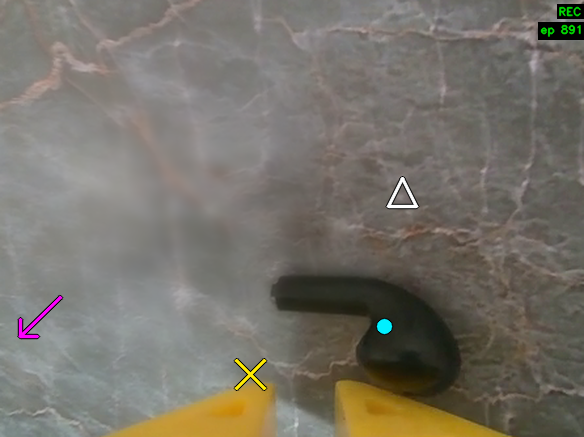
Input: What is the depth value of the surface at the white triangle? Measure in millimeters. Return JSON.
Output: {"value_mm": 79}
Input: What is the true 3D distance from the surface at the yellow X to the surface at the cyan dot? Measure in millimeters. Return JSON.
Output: {"value_mm": 36}
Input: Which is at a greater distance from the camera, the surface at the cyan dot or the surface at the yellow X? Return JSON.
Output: {"value": "surface at the yellow X"}
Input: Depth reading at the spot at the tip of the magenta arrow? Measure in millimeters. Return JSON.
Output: {"value_mm": 133}
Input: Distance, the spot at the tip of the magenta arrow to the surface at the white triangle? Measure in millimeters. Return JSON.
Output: {"value_mm": 108}
